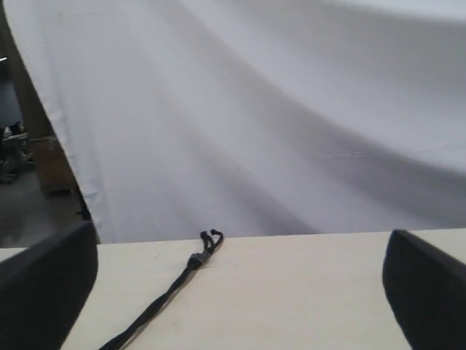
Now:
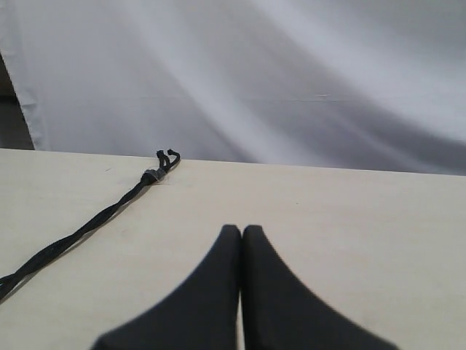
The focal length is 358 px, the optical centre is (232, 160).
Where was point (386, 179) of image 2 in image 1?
[439, 238]
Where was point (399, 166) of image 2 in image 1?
[453, 220]
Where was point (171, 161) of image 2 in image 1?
[215, 241]
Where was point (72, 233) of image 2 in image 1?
[125, 329]
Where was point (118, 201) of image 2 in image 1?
[167, 291]
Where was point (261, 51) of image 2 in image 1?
[289, 124]
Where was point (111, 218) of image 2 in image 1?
[162, 308]
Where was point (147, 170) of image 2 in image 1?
[192, 255]
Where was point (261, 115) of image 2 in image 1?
[298, 184]
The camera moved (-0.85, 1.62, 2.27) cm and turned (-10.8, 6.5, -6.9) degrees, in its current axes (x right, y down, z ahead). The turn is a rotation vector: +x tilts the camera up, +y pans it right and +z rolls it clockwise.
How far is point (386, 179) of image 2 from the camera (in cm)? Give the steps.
Same point in image 1: (439, 238)
Lens distortion: small
With the camera's turn undone = (439, 238) rotated by (10.8, -6.5, 6.9) degrees = (377, 187)
Parallax in x = 377 - 386 = -9 px, too small to triangulate
Depth ≈ 67.5 cm
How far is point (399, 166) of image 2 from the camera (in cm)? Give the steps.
Same point in image 1: (453, 220)
Lens distortion: small
With the camera's turn undone = (453, 220) rotated by (10.8, -6.5, 6.9) degrees = (393, 172)
Parallax in x = 393 - 399 = -6 px, too small to triangulate
Depth ≈ 100.2 cm
